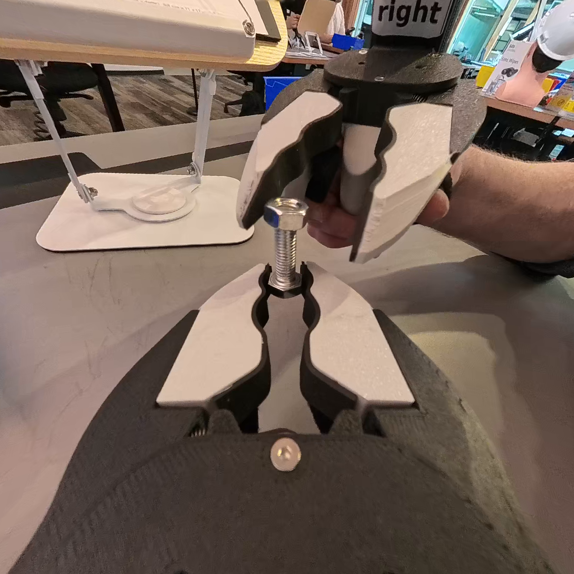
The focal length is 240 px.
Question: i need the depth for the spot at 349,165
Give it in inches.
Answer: 6.0 inches

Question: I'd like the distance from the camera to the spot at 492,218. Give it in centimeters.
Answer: 23.7 centimeters

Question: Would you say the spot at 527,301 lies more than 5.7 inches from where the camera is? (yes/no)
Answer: yes

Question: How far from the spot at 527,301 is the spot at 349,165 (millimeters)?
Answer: 304 millimeters

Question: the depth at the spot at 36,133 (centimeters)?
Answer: 191.6 centimeters

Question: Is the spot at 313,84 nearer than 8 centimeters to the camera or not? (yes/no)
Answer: no

